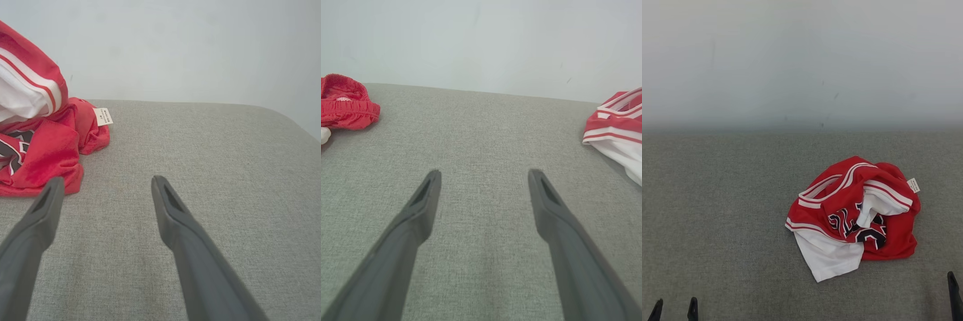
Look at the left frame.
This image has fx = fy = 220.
The small white tag at pixel (103, 116) to the spot at pixel (283, 164), how far?
Approximately 24.8 cm
Compare the depth of the small white tag at pixel (103, 116) and the spot at pixel (94, 179); which is closer to the camera?
The spot at pixel (94, 179)
How far from the spot at pixel (5, 264) is the spot at pixel (306, 255)?
Approximately 24.0 cm
Let me know the depth of the spot at pixel (5, 264).
Approximately 5.4 cm
Range to the spot at pixel (39, 120)?
Approximately 21.1 cm
What's the length of the vector from the spot at pixel (60, 144) to the spot at pixel (94, 179)?
Approximately 5.5 cm
